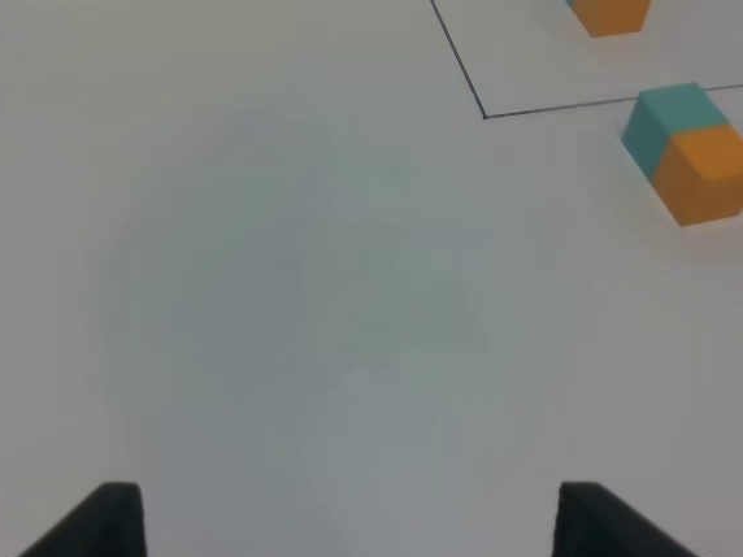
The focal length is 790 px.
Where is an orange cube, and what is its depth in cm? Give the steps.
Location: (698, 178)
Edges: (691, 131), (708, 219)
Span in the image = sqrt((708 - 691)^2 + (219 - 131)^2) = 90 px
True span: about 5.4 cm
Depth = focal length * true span / span in the image = 790 * 5.4 / 90 = 47.4 cm
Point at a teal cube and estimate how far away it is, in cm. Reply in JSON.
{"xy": [667, 111], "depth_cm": 48.9}
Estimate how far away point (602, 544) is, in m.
0.10
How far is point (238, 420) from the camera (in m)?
0.39
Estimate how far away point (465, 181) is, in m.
0.50
